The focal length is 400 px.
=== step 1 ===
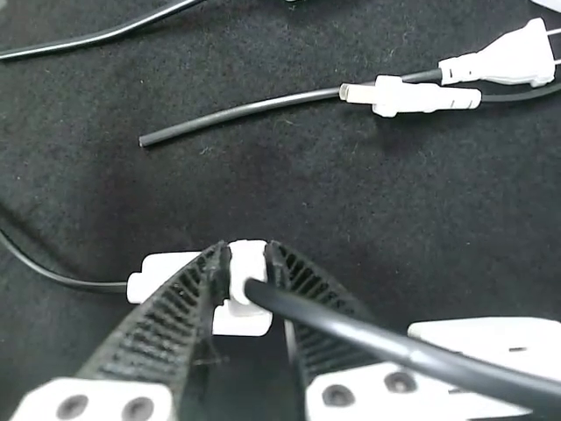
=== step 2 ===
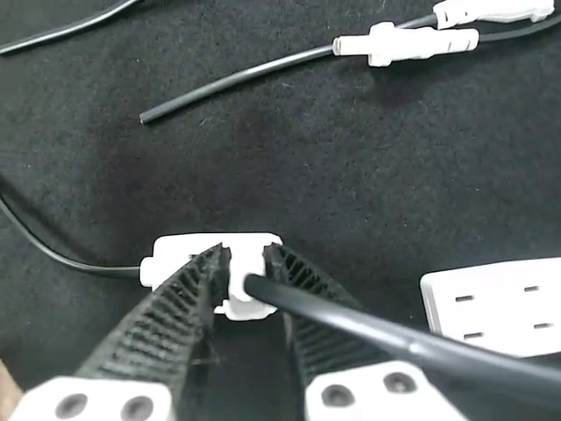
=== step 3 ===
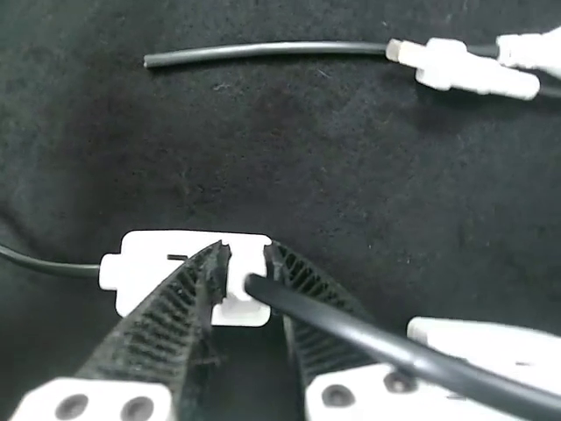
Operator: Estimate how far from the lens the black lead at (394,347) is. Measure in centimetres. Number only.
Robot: 8.2
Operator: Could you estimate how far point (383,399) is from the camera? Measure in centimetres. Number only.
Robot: 7.4
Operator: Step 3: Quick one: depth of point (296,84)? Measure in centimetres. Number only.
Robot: 14.4
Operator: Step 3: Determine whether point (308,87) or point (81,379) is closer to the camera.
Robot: point (81,379)
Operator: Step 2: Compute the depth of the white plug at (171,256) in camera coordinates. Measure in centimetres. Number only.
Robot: 14.2
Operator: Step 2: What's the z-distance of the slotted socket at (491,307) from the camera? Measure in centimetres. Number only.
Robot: 12.9
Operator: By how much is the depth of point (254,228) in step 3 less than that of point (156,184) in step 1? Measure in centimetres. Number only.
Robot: 3.0
